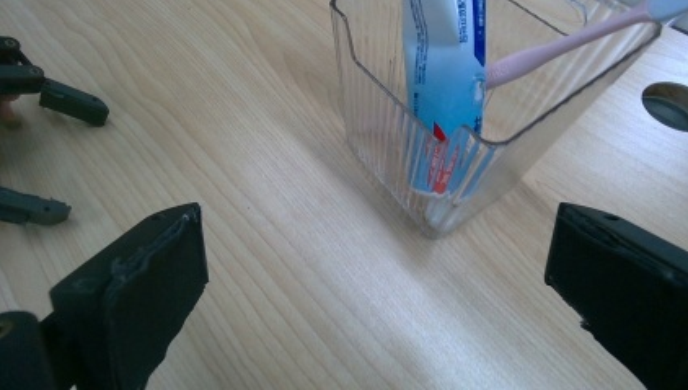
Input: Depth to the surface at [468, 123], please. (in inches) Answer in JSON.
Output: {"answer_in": 7.0}
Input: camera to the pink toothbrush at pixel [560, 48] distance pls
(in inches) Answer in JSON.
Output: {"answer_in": 6.4}
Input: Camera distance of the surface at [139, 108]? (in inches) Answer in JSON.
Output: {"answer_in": 11.0}
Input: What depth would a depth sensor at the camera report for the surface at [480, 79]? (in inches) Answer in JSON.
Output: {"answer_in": 6.7}
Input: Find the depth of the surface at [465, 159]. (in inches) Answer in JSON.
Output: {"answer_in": 5.6}
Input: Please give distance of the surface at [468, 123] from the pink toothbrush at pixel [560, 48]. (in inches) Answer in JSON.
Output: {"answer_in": 2.0}
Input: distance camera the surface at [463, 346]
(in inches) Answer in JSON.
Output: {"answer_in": 7.5}
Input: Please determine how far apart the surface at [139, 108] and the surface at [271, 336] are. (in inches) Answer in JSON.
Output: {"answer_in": 8.3}
